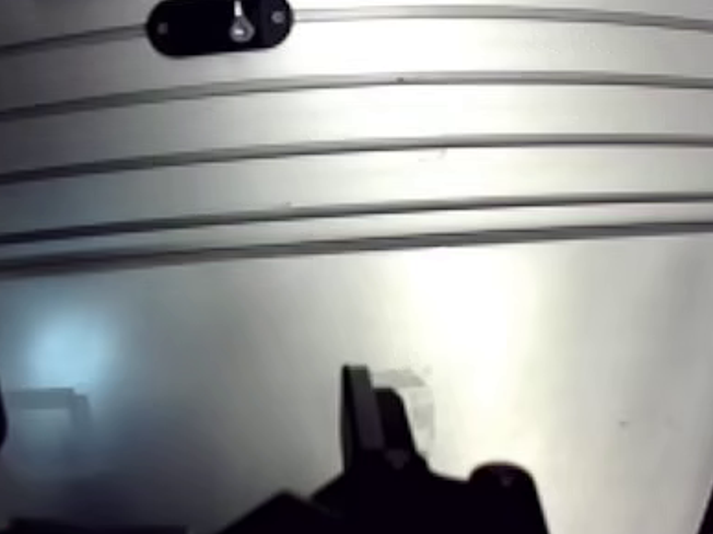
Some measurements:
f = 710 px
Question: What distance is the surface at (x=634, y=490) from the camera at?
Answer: Approximately 667 mm.

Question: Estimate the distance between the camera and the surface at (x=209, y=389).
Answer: Roughly 577 mm from the viewpoint.

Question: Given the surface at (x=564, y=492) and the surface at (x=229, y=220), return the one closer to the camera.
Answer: the surface at (x=229, y=220)

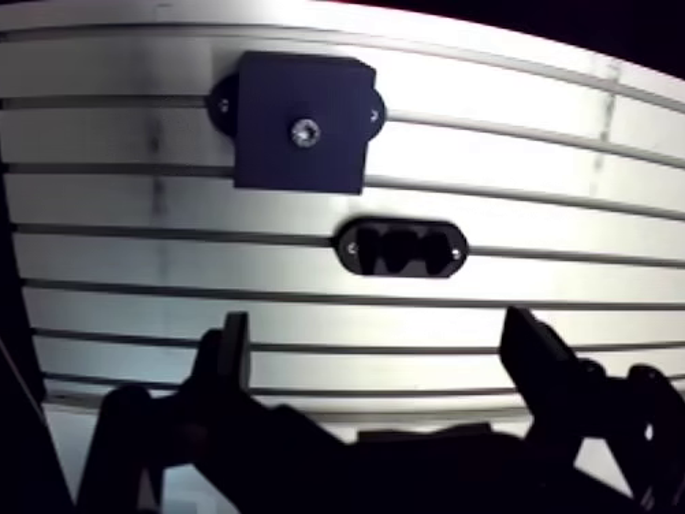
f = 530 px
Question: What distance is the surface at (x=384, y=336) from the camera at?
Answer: Approximately 441 mm.

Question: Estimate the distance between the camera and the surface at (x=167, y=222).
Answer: Roughly 368 mm from the viewpoint.

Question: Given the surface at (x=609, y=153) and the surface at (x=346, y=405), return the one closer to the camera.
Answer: the surface at (x=609, y=153)

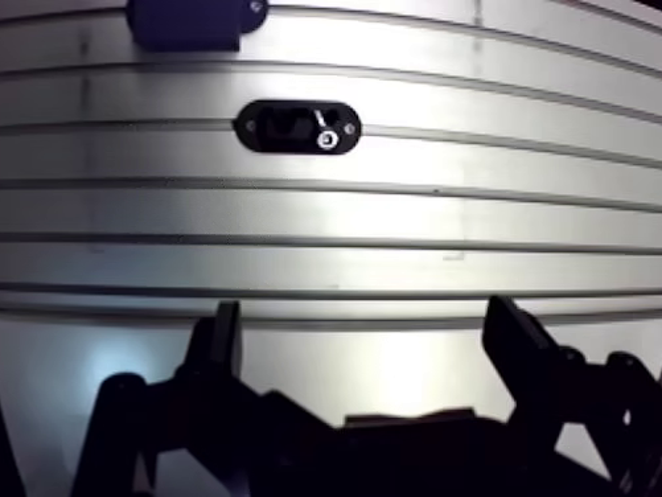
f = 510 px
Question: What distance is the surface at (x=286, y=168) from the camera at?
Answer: Approximately 428 mm.

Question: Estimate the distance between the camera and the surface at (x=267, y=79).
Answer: Roughly 406 mm from the viewpoint.

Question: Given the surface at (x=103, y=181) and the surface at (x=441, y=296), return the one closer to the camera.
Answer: the surface at (x=103, y=181)

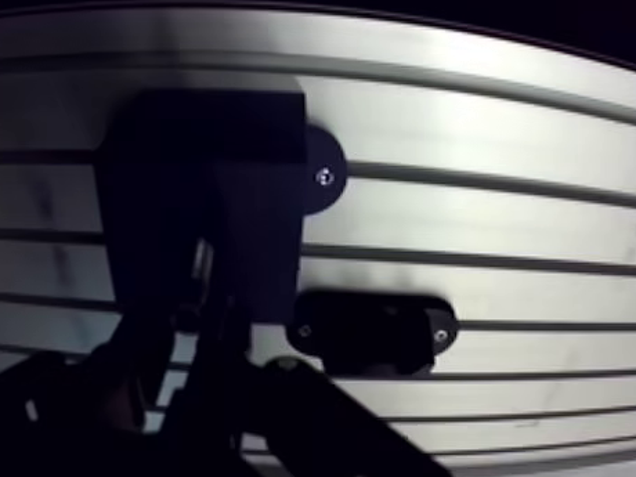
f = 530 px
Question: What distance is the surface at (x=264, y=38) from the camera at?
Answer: Approximately 216 mm.

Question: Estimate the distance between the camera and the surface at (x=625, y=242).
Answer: Roughly 287 mm from the viewpoint.

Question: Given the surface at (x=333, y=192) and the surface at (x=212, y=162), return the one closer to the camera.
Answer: the surface at (x=212, y=162)

